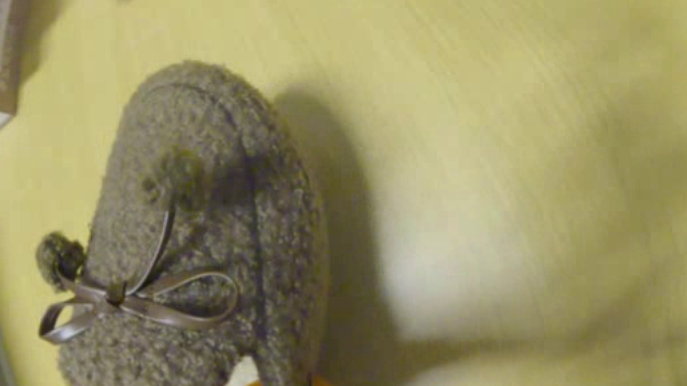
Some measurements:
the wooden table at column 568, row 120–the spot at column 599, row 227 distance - 6.0 centimeters
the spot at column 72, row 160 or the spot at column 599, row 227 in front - the spot at column 599, row 227
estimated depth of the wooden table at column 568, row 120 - 19.2 centimeters
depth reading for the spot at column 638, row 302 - 16.4 centimeters
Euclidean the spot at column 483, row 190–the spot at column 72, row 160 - 28.7 centimeters
